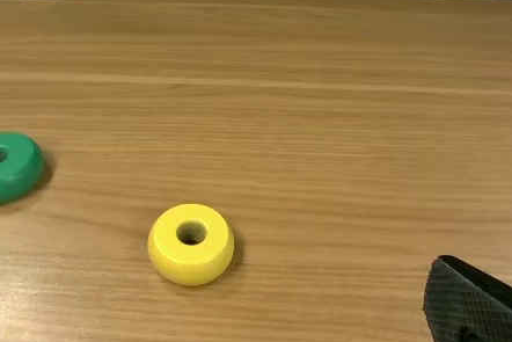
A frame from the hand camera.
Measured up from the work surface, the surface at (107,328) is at 0.000 m.
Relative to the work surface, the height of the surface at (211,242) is 0.021 m.
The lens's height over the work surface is 0.226 m.
